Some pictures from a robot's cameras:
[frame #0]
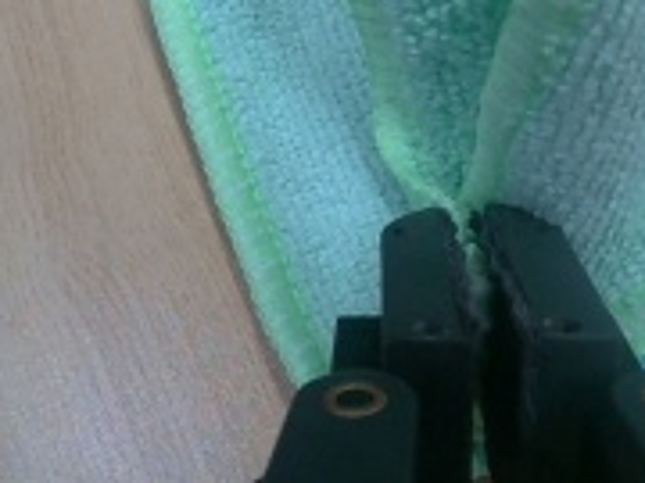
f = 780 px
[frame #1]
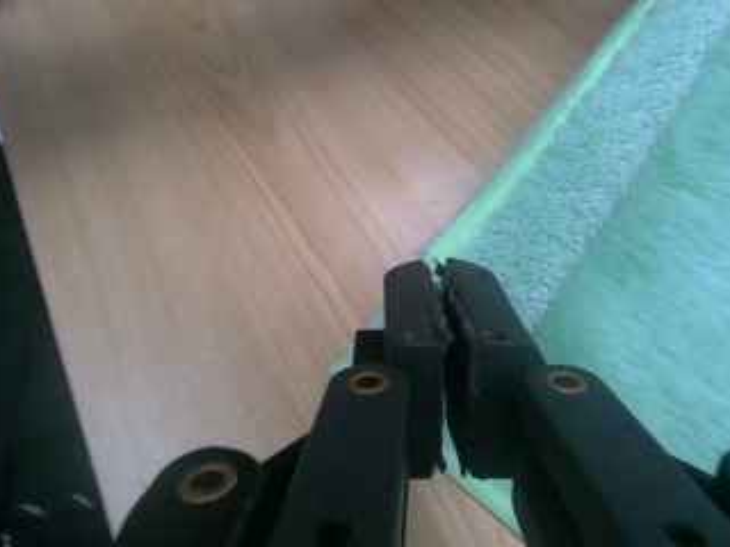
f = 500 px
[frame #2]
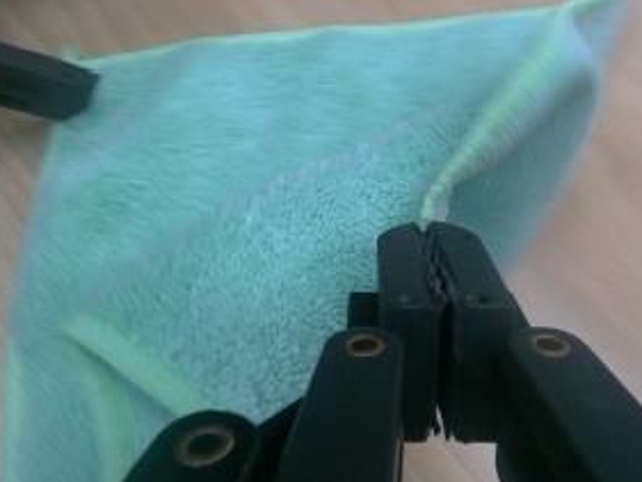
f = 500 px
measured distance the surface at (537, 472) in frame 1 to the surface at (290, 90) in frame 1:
0.188 m
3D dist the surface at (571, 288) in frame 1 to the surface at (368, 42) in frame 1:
0.141 m
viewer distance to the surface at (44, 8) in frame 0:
0.170 m
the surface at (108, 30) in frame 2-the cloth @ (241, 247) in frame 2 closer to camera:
the cloth @ (241, 247) in frame 2
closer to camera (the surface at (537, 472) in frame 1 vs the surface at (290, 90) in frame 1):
the surface at (537, 472) in frame 1
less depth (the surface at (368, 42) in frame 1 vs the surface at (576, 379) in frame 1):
the surface at (576, 379) in frame 1
